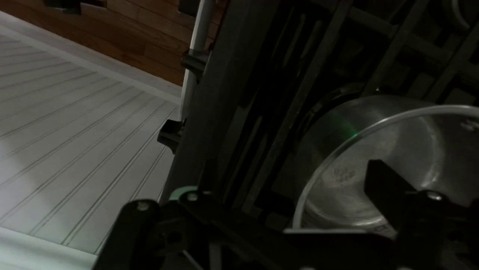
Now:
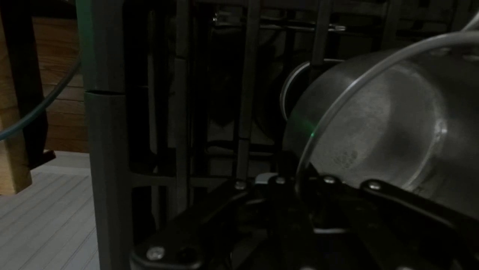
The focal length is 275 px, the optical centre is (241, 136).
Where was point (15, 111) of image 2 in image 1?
out of view
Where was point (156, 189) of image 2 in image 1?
[290, 20]
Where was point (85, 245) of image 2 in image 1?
[93, 129]
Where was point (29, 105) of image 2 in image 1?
out of view
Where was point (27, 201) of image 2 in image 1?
[32, 72]
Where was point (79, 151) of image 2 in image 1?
[89, 47]
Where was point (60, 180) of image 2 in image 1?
[67, 66]
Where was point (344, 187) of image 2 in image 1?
on the gripper
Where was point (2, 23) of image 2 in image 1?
out of view
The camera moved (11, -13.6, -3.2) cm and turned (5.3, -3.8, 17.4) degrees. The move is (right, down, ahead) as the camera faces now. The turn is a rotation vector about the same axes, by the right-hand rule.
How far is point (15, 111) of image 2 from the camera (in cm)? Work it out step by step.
Same point in image 1: out of view, so can't triangulate
Estimated depth ≈ 33.1 cm
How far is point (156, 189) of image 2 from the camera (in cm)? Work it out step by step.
Same point in image 1: (290, 20)
Lens distortion: small
Corrected for the turn = (290, 20) rotated by (-5.3, 3.8, -17.4) degrees = (274, 36)
Disparity in y = 36 − 189 = -153 px
Pixels from centre = 36 − 136 = -100 px
Depth = (focal length × move down − pixels from centre × move ahead) / disparity = (275 × (-13.6) − (-100) × (-3.2)) / (-153) = (-3740 − 320) / (-153) = -4060 / (-153) = 26.5 cm
